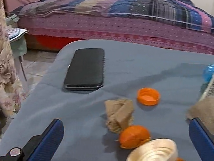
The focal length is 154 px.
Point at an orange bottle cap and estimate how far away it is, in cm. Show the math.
Position in the image: (148, 96)
Endpoints: (136, 97), (160, 97)
Apparent span = 160 − 136 = 24 px
Physical span ≈ 4.3 cm
Distance = focal length × physical span ÷ apparent span = 154 × 4.3 ÷ 24 = 27.6 cm
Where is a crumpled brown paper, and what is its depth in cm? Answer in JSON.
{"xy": [119, 114], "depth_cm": 19.9}
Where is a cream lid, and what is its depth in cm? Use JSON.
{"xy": [152, 158], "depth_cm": 16.0}
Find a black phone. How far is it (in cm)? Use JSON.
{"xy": [86, 73], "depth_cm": 31.8}
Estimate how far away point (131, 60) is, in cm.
39.1
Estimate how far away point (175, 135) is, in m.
0.217
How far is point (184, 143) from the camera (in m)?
0.205
